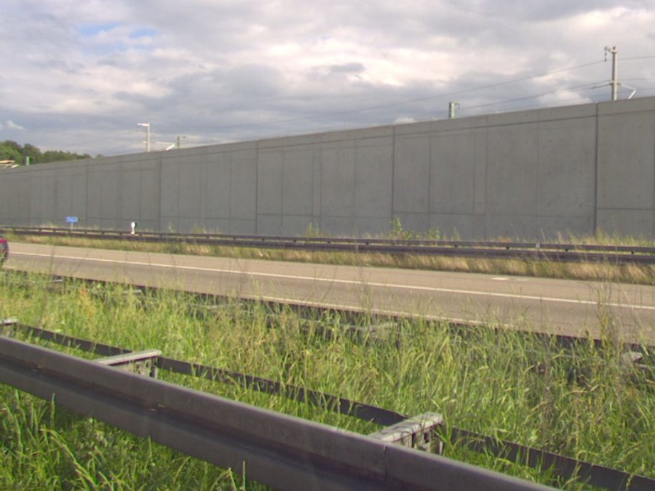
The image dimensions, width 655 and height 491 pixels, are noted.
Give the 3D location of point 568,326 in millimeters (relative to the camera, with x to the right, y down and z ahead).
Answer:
(3507, 1144, 10064)

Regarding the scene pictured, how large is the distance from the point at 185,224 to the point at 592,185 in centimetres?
2681

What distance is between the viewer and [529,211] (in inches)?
1070

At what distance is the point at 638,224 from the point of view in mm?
23987

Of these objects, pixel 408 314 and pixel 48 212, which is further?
pixel 48 212

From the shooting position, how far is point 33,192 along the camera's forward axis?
60.7 meters

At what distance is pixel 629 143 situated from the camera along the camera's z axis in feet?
79.2

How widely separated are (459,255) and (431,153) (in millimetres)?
9346

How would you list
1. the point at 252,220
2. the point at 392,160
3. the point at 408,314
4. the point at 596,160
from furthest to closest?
the point at 252,220, the point at 392,160, the point at 596,160, the point at 408,314

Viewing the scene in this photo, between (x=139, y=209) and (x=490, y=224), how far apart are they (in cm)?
2784

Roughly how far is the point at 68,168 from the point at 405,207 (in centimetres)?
3369

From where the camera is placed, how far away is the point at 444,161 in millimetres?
30136

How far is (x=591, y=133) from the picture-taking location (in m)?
25.1

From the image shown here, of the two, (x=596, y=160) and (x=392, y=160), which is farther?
(x=392, y=160)

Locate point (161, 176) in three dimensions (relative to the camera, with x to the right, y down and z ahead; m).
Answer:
(-10.49, -4.35, 46.64)

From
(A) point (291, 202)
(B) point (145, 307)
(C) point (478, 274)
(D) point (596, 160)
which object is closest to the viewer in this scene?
(B) point (145, 307)

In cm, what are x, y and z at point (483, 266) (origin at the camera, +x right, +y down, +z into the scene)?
(486, 64, 2167)

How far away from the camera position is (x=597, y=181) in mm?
25068

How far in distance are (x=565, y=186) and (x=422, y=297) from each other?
13834 millimetres

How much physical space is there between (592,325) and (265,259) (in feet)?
65.2

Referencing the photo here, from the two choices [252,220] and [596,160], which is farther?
[252,220]

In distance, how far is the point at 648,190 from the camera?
2371cm

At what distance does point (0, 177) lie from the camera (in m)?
65.6
